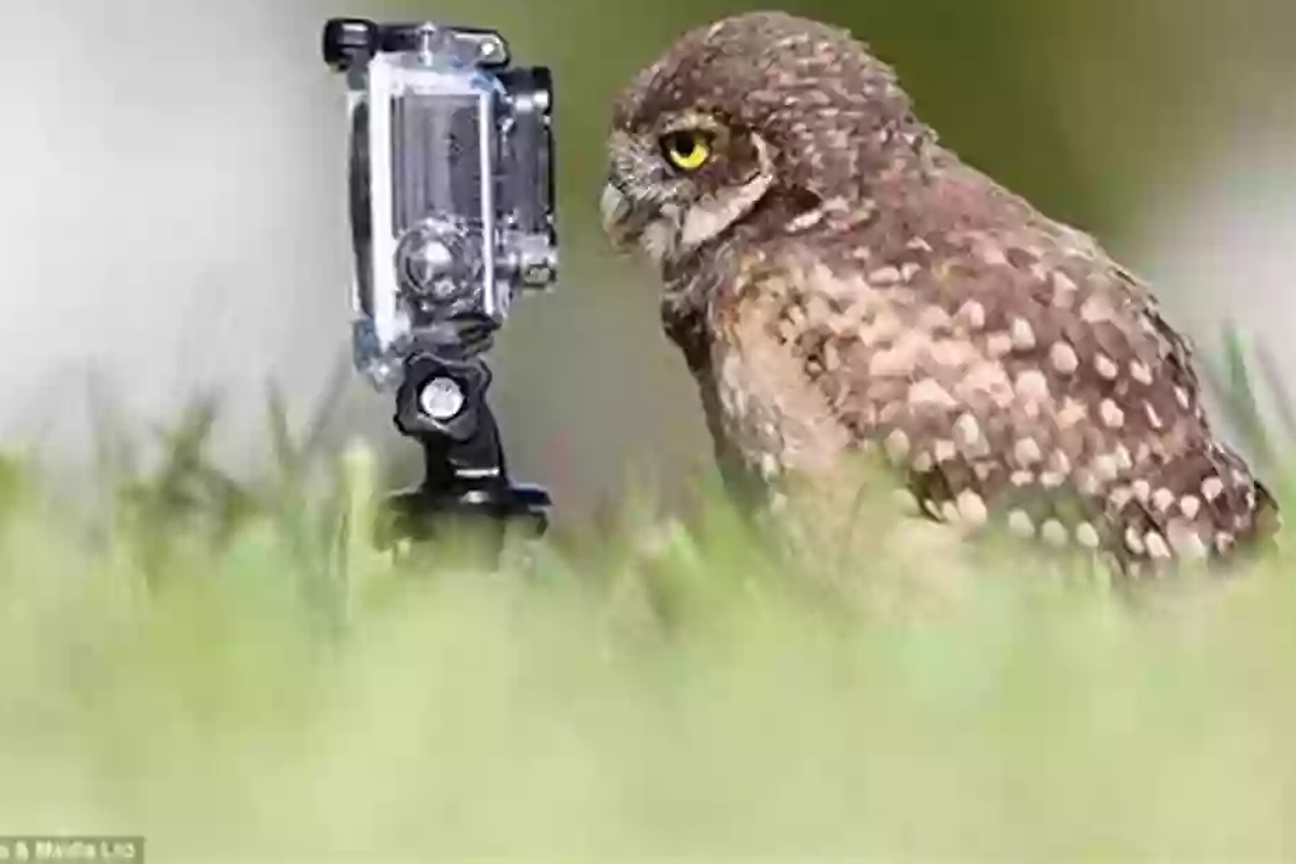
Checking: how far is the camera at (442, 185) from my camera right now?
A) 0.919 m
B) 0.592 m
B)
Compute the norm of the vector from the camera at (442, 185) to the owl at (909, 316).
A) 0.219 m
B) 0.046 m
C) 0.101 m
C)
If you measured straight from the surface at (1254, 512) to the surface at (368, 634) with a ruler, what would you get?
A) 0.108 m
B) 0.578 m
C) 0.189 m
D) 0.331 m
C)
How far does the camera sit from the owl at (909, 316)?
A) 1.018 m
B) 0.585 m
B)
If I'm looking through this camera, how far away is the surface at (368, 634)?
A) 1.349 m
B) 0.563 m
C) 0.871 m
B)
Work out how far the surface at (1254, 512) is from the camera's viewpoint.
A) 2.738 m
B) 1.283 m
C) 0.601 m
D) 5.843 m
C)
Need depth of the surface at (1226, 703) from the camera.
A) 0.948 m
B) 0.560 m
B)
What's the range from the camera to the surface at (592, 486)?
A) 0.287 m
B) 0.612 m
B)
